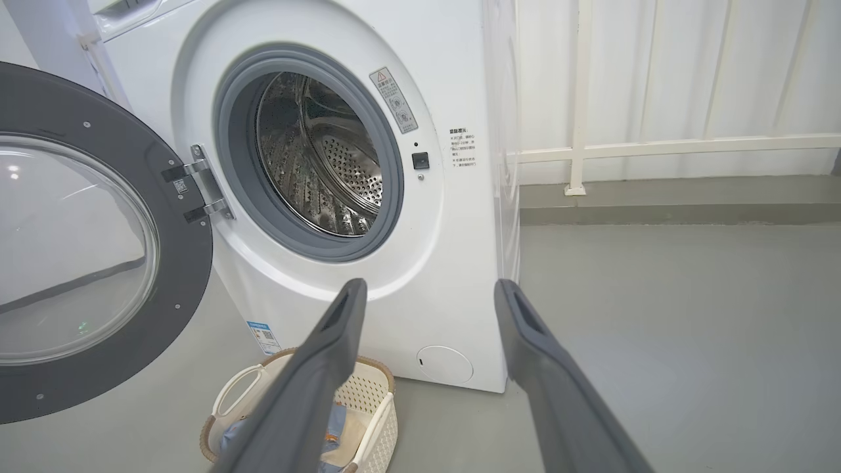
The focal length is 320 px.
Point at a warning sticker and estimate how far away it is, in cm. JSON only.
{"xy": [381, 76], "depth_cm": 37.5}
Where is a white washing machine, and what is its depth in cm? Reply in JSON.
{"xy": [328, 107], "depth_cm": 71.5}
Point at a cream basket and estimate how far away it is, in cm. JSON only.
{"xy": [366, 391], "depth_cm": 56.1}
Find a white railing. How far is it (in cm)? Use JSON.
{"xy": [582, 152], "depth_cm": 102.0}
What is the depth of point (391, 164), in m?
0.424
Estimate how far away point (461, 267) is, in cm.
44.9
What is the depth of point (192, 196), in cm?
51.4
